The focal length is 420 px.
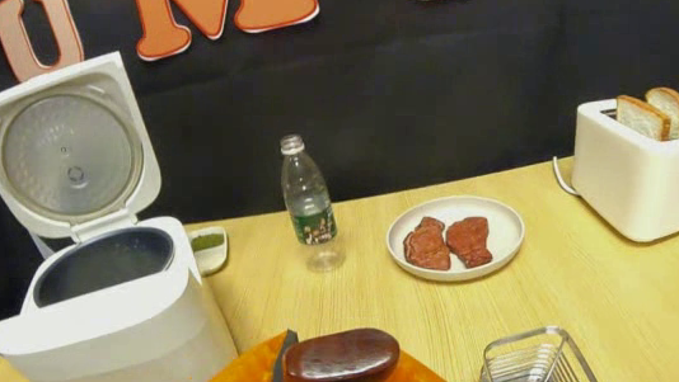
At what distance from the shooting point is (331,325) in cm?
49.2

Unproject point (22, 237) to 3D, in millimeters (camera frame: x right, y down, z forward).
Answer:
(-887, 178, 893)

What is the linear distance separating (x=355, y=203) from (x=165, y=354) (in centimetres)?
53.9

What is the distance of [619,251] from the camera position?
46.4 centimetres

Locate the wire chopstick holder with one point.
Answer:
(537, 377)

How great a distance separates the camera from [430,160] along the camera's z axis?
0.796 metres

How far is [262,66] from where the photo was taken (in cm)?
69.6

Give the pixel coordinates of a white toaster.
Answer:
(636, 169)

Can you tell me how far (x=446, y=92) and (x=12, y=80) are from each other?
0.983 metres

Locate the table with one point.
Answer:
[646,349]

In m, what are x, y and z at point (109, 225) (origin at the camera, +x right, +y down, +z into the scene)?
(-0.320, 0.062, 0.509)

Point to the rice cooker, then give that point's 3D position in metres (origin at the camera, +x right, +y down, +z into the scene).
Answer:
[117, 324], at (-0.178, 0.129, 0.283)

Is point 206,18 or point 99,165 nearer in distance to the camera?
point 99,165

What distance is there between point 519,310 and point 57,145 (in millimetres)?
609

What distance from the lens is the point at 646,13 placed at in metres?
0.600

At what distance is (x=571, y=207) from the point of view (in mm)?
598

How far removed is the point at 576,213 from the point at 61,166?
75.5 centimetres

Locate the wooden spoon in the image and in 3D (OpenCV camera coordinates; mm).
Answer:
[338, 362], at (0, 52, 101)

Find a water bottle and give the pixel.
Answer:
[307, 199]

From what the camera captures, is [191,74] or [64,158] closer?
[64,158]

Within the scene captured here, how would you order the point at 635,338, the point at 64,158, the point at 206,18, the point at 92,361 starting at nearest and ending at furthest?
the point at 92,361, the point at 635,338, the point at 64,158, the point at 206,18

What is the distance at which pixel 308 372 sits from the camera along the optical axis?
3.86 inches

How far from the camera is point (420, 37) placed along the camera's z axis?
67.0cm
